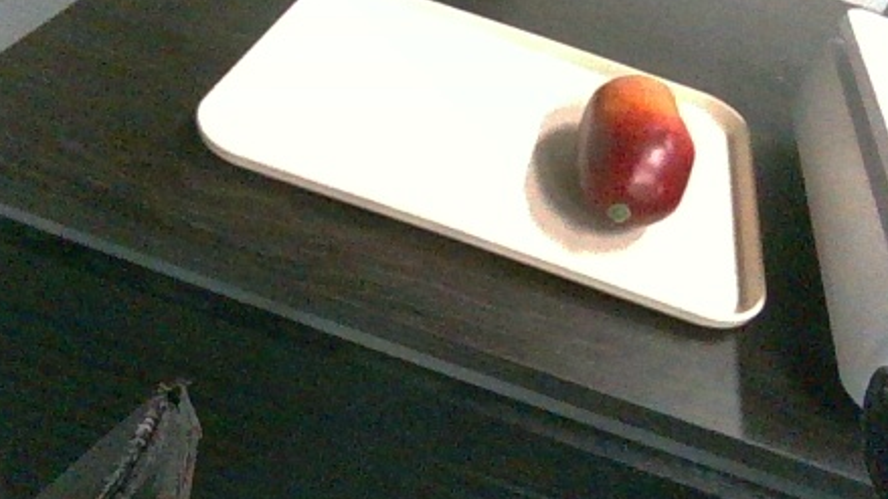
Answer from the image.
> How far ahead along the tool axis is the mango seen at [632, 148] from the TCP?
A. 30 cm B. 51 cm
A
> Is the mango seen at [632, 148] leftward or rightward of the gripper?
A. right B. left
A
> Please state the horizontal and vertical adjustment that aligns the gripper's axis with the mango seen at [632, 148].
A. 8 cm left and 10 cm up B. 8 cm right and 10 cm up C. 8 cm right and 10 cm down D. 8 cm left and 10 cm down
C
